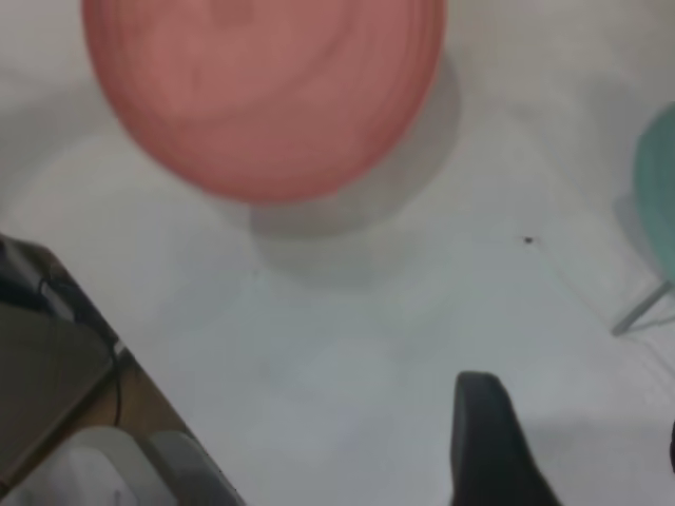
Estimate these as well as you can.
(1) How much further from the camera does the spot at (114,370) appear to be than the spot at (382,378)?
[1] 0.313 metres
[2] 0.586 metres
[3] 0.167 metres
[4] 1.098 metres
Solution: [4]
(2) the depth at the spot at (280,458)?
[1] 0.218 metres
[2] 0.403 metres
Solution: [2]
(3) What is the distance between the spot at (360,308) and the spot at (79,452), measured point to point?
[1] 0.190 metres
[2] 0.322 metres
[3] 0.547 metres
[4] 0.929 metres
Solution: [3]
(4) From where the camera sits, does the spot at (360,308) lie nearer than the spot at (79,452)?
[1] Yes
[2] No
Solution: [1]
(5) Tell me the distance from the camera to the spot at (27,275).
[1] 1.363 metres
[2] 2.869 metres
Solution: [1]
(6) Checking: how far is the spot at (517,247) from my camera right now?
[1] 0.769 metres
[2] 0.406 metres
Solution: [2]
